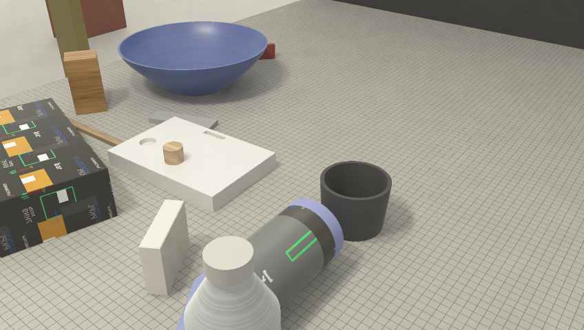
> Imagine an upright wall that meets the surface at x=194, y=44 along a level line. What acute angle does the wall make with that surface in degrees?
45
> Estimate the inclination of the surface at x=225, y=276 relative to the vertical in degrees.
0
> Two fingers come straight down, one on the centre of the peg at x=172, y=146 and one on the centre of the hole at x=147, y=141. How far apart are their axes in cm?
7
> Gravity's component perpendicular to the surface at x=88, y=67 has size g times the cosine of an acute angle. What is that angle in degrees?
90
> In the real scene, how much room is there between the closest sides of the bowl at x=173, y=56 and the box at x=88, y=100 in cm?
3
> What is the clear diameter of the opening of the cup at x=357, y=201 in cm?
7
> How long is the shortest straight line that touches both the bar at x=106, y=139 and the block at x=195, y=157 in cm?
2
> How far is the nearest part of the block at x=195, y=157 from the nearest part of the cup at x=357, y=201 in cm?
11
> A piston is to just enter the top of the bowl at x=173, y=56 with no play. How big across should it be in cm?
24
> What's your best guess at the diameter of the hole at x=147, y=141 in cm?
2
